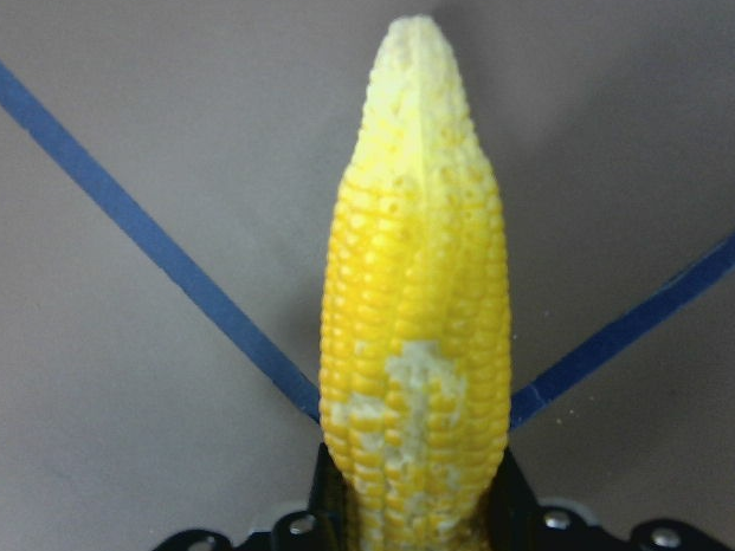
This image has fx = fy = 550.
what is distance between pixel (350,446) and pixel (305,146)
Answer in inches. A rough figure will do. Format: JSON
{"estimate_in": 3}
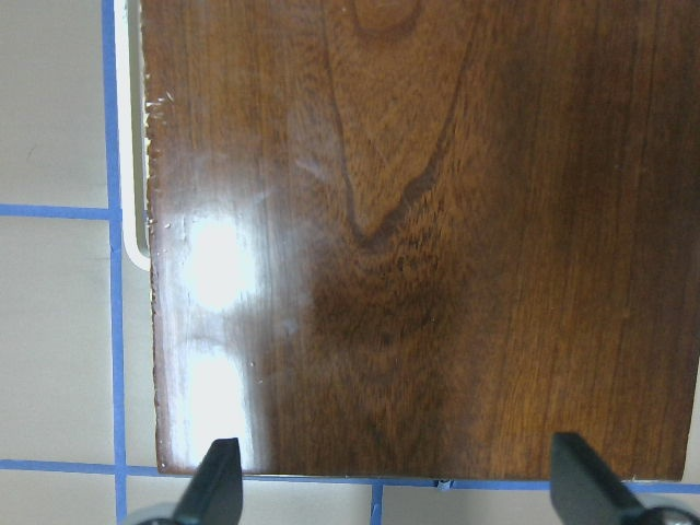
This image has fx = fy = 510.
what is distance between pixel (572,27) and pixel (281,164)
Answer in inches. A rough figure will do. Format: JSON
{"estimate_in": 5}
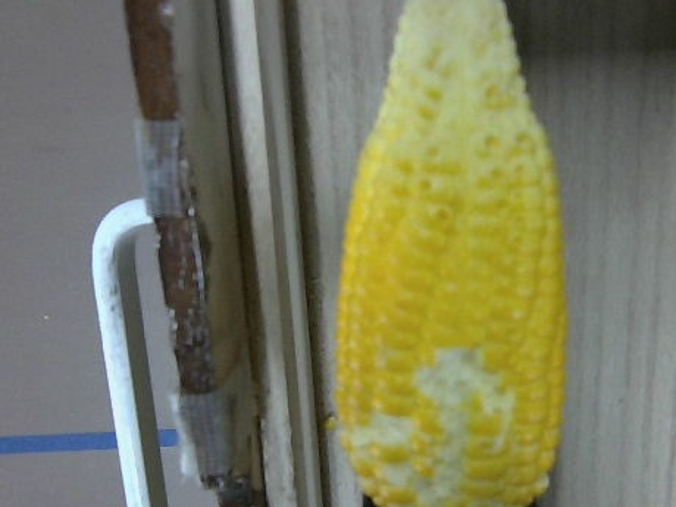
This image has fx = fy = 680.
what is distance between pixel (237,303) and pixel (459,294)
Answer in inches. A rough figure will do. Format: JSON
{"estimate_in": 2}
